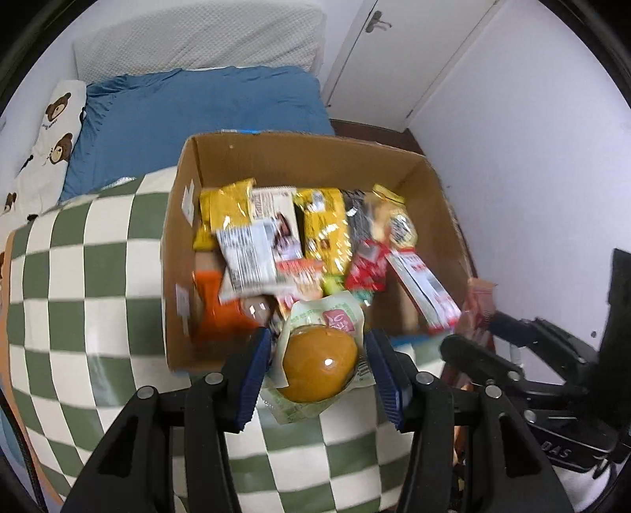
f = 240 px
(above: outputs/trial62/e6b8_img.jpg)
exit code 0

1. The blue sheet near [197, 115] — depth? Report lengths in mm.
~833 mm
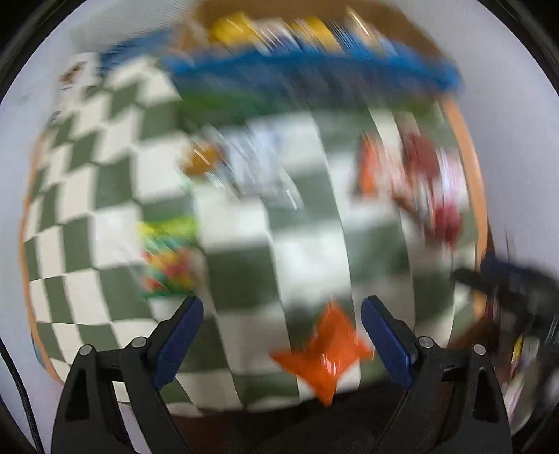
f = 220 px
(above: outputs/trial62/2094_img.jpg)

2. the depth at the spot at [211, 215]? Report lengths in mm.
~217 mm
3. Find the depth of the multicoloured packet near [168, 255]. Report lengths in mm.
~211 mm
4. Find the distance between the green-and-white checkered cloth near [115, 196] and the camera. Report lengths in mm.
~209 mm
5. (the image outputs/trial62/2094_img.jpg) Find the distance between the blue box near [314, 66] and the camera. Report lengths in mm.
~134 mm
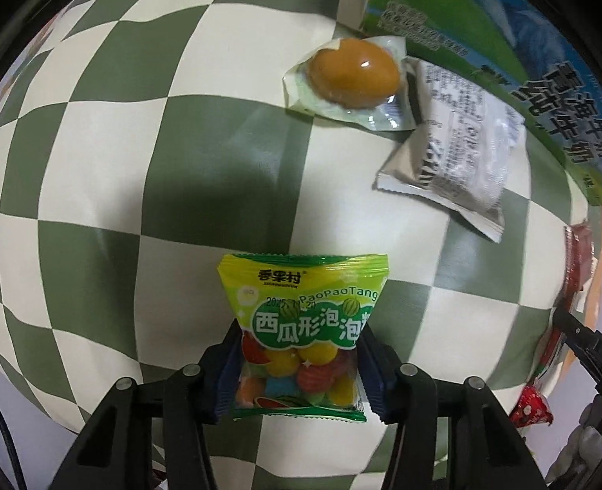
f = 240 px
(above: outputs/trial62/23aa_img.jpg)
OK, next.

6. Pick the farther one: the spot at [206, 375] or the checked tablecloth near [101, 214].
the checked tablecloth near [101, 214]
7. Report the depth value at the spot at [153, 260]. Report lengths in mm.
~108 mm
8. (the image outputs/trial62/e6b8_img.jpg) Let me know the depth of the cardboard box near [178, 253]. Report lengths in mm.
~215 mm
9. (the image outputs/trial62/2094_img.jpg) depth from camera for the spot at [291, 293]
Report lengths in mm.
~218 mm
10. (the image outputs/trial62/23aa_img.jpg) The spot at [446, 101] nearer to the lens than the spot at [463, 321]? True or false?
true
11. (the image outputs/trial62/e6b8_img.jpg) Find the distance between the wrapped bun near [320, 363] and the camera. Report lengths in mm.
~103 mm
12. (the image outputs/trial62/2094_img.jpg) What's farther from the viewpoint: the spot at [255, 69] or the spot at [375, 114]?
the spot at [375, 114]
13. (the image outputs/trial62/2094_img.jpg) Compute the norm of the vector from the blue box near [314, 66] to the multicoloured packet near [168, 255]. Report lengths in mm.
~234 mm
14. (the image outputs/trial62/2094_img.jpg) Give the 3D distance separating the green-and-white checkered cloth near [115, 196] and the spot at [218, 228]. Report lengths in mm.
~149 mm
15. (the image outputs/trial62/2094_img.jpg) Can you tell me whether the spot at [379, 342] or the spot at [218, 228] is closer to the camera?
the spot at [379, 342]
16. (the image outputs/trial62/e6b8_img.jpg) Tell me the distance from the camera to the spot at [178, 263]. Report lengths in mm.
~213 mm
